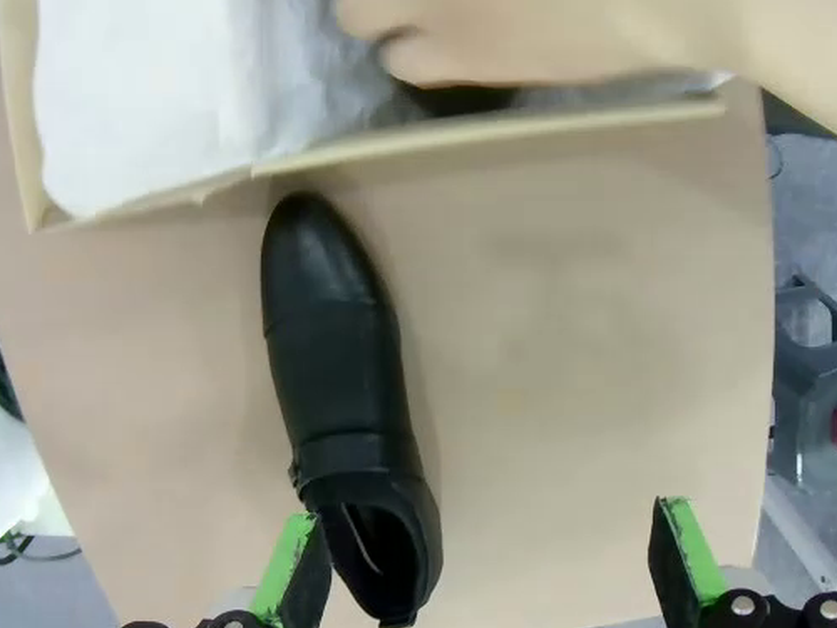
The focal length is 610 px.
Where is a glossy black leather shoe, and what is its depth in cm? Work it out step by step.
Pixel: (327, 307)
Edge pixels: (287, 423), (405, 398)
Span in pixels = sqrt((405 - 287)^2 + (423 - 398)^2) = 121 px
Actual span: about 6.7 cm
Distance from the camera = focal length * actual span / span in pixels = 610 * 6.7 / 121 = 33.8 cm
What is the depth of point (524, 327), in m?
0.374
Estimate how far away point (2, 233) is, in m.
0.399
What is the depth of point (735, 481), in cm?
38.9
